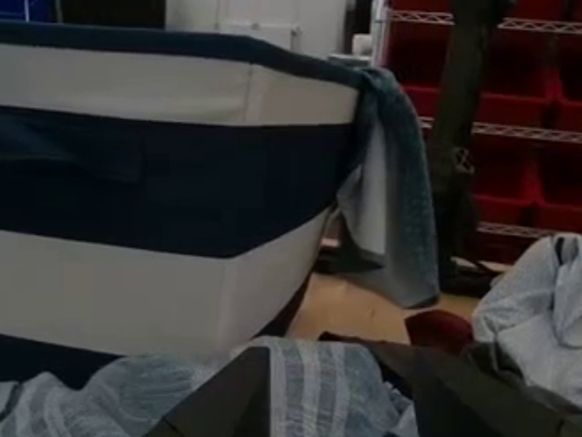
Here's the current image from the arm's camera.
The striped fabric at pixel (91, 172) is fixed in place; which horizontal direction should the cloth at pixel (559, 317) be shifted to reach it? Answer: left
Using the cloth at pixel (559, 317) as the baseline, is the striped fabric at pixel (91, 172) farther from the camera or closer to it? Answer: closer
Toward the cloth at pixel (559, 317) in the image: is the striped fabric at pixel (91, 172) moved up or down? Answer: down
